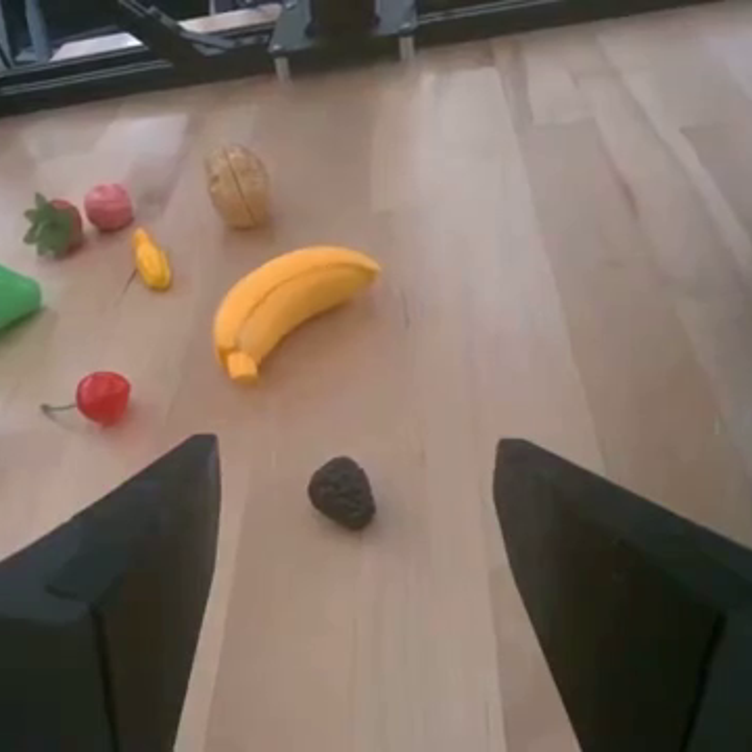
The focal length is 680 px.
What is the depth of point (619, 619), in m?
0.07
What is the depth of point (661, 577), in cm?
6.7
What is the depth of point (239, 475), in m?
0.29
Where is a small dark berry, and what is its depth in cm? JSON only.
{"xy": [339, 483], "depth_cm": 25.8}
